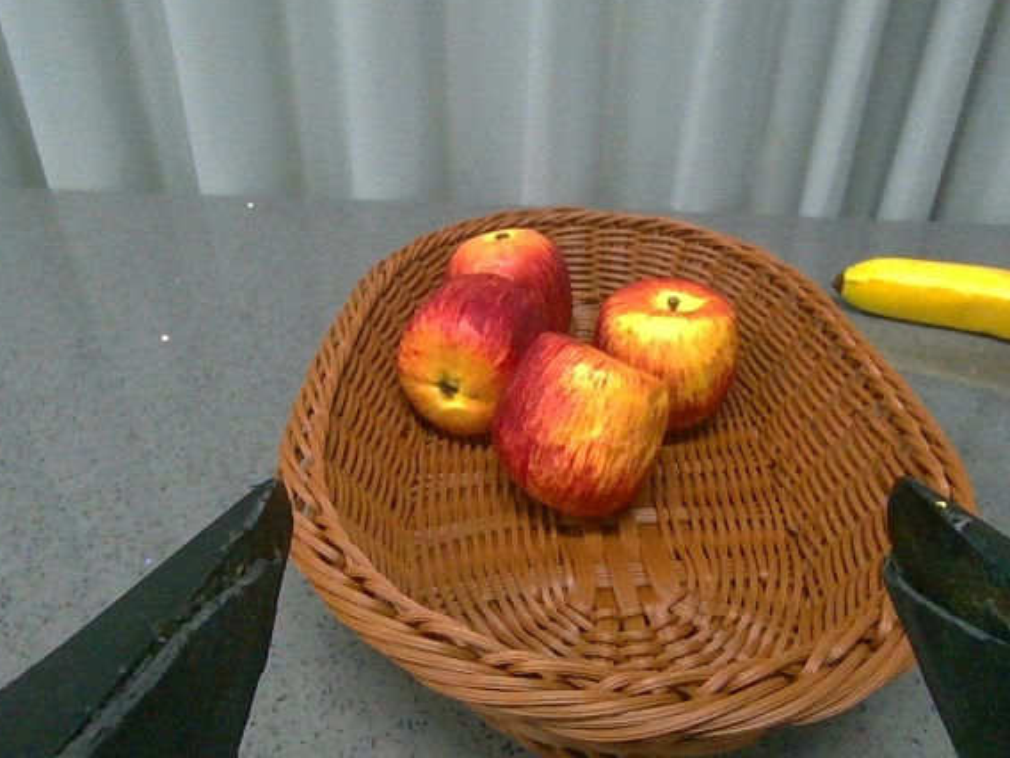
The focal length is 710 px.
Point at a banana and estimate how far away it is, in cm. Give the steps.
Pixel: (998, 303)
Edge pixels: (956, 328), (972, 266)
Size in pixels = √((972 - 956)² + (328 - 266)²) = 64 px
Physical size ≈ 4.1 cm
Depth = focal length · physical size / size in pixels = 710 · 4.1 / 64 = 45.5 cm
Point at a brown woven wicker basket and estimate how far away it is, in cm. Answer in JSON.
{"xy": [713, 616], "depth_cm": 24.9}
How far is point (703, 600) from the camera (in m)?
0.255
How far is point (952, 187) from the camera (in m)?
0.662
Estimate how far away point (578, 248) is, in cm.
44.8
